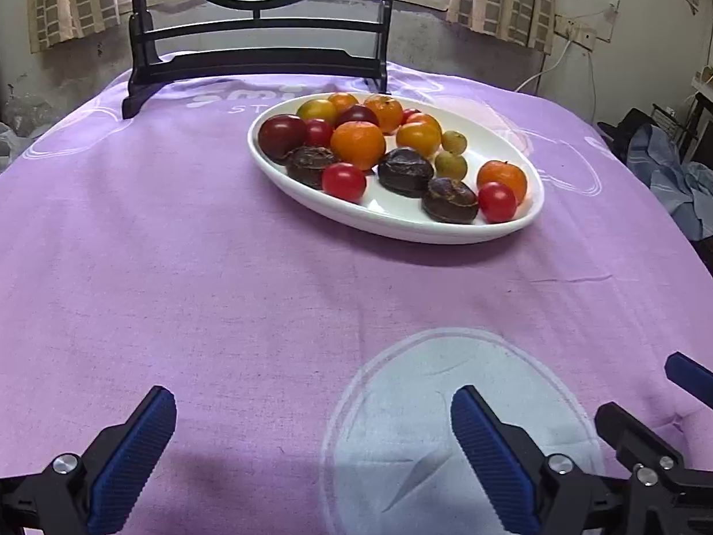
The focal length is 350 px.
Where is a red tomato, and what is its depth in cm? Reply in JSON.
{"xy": [341, 181], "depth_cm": 22.6}
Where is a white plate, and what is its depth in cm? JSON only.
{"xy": [386, 220], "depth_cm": 19.0}
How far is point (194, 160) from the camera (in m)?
0.292
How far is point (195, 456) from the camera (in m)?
0.137
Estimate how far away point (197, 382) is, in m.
0.161
